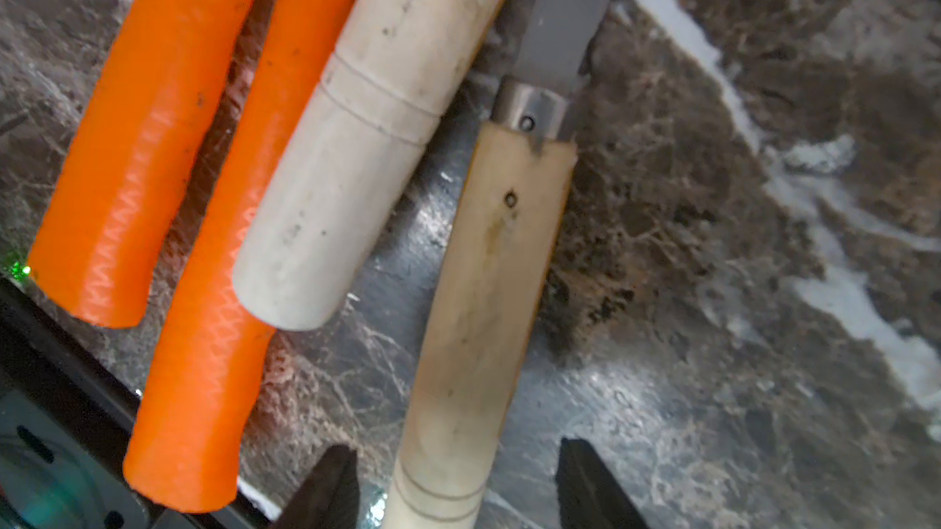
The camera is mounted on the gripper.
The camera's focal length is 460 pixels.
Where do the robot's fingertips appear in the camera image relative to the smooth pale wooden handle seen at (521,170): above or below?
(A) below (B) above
(A) below
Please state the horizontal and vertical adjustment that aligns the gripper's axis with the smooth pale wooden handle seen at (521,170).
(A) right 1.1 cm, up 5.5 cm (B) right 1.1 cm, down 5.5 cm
(A) right 1.1 cm, up 5.5 cm
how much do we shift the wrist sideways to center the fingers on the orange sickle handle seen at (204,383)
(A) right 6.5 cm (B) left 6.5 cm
(B) left 6.5 cm
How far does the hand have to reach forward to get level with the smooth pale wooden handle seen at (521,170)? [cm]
1.7 cm.
